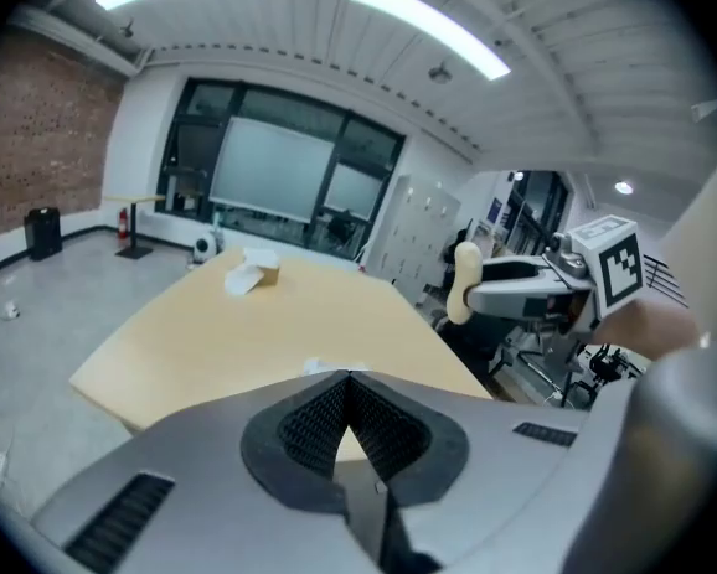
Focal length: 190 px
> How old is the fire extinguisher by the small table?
Can't tell from the photo.
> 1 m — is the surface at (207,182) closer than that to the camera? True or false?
False
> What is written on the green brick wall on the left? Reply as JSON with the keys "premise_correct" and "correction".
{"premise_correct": false, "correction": "The brick wall on the left is reddish-brown, not green, and no writing can be seen on it."}
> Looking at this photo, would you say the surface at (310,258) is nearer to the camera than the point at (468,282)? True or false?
False
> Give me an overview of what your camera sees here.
You are looking over a light wooden table in a large room with a white ceiling, a grey floor and big dark-framed windows. A box with white flaps sits on the table, and a second gripper on the right holds a pale, peanut-shaped object. A brick wall, a small side table and white lockers are in the background.
